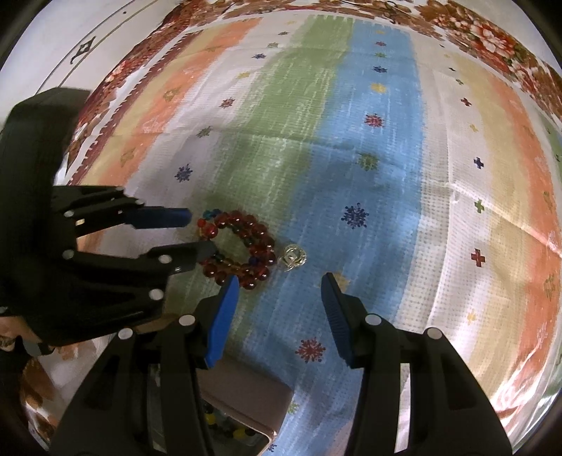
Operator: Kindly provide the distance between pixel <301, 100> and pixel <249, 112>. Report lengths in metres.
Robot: approximately 0.064 m
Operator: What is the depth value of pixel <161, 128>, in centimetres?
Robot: approximately 26.2 cm
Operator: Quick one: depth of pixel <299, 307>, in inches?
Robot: approximately 6.6 in
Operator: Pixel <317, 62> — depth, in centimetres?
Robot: approximately 24.5 cm
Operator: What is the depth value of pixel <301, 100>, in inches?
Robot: approximately 8.9 in
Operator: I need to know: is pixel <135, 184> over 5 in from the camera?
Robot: yes
